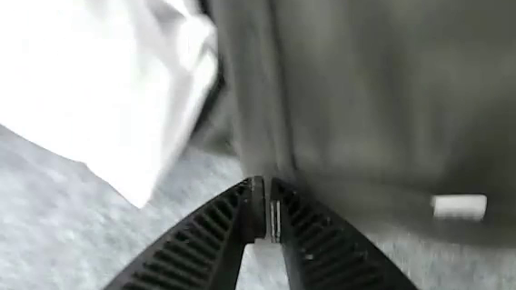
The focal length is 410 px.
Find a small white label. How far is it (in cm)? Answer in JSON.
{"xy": [458, 205], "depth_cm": 13.9}
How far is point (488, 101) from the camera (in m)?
0.131
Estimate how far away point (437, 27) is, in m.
0.128
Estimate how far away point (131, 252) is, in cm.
16.6
